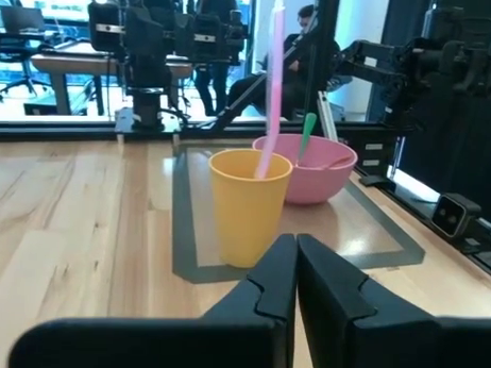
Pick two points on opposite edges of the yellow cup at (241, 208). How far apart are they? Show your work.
Physical size ≈ 6.8 cm
Edge pixels: (214, 208), (282, 208)
Size in the image = 282 − 214 = 68 px
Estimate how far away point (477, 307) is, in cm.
33.8
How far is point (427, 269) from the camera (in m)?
0.392
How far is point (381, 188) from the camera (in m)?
0.582
